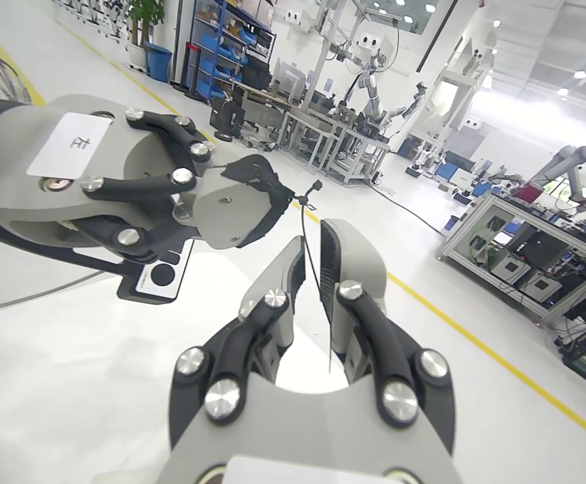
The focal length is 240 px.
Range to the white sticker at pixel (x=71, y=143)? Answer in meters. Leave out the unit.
0.12
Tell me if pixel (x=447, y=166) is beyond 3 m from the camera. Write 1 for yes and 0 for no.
1
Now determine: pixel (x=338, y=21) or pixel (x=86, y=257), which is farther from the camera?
pixel (x=338, y=21)
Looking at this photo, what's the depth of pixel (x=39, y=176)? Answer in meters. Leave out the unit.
0.11
